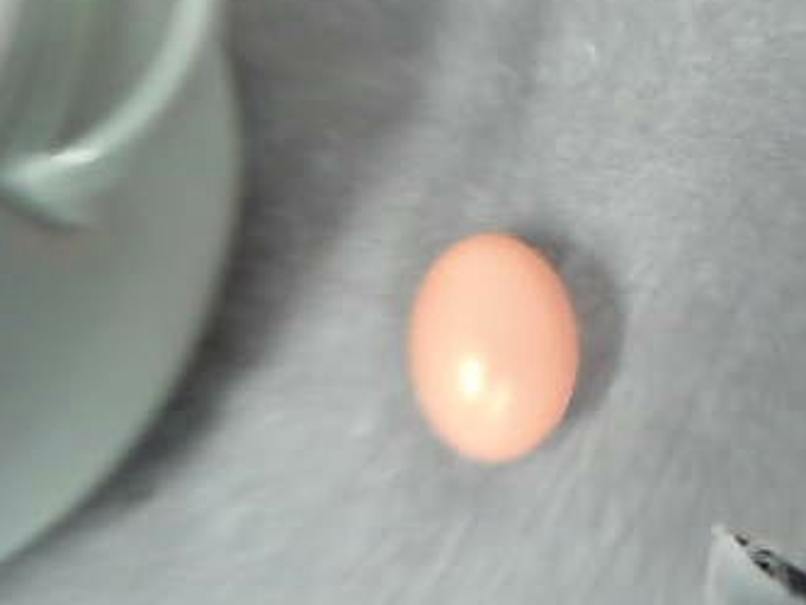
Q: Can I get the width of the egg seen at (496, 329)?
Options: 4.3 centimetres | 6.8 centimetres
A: 4.3 centimetres
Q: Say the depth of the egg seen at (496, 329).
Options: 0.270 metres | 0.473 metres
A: 0.270 metres
